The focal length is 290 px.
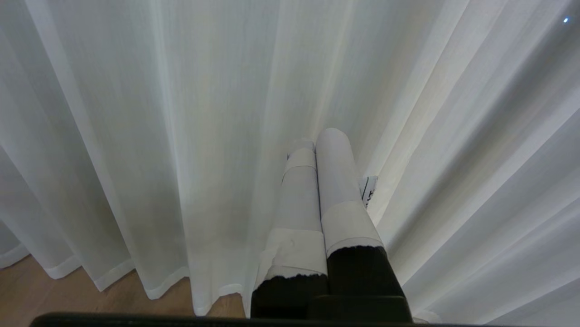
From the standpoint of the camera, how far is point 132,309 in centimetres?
94.7

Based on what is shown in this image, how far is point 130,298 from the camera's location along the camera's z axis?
0.97 m

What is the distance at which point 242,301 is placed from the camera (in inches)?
39.02

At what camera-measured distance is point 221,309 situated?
3.199ft

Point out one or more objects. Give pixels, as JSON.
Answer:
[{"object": "wood floor", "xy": [55, 290]}]

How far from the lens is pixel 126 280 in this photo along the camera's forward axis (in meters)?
1.00

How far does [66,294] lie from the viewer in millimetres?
954
